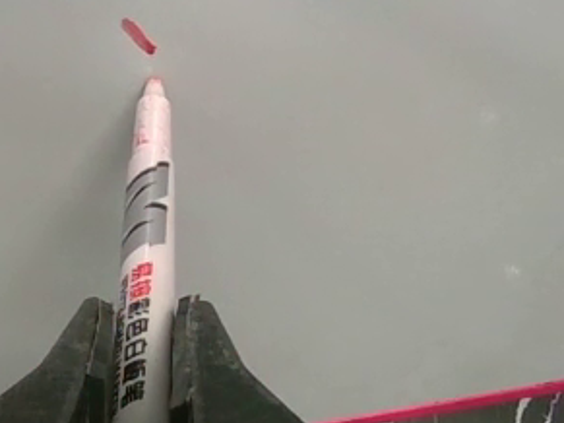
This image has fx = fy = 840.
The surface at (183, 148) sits 20.9 cm from the camera.
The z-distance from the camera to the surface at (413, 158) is 23.0 cm.
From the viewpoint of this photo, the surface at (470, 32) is 21.2 cm away.
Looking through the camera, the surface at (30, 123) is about 19.4 cm away.
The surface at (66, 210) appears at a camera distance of 21.0 cm.
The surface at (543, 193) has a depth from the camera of 25.1 cm.
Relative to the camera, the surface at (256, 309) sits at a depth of 24.8 cm.
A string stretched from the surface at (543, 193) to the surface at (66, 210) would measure 13.6 cm.
